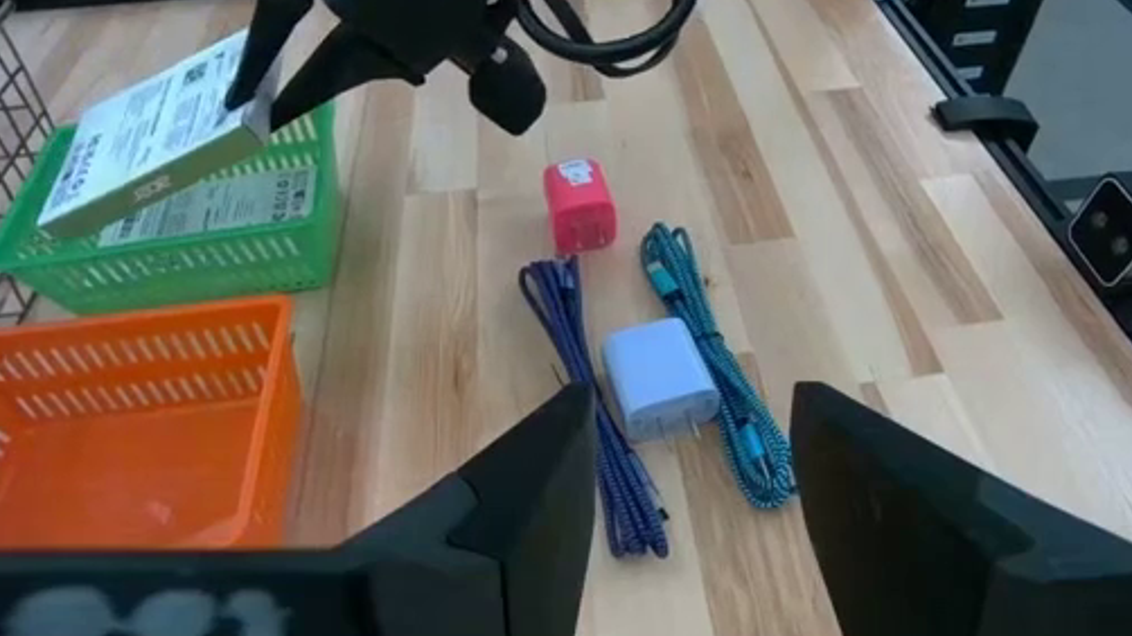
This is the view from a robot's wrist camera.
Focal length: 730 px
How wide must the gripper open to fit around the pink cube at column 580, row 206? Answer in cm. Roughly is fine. 3 cm
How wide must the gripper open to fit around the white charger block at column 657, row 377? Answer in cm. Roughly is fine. 4 cm
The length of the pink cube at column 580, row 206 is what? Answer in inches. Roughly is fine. 2 in
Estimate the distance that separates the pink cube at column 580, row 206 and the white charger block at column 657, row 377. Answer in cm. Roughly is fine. 11 cm
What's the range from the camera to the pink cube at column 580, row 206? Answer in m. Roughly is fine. 0.39 m
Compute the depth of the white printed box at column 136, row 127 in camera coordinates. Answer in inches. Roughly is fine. 13 in
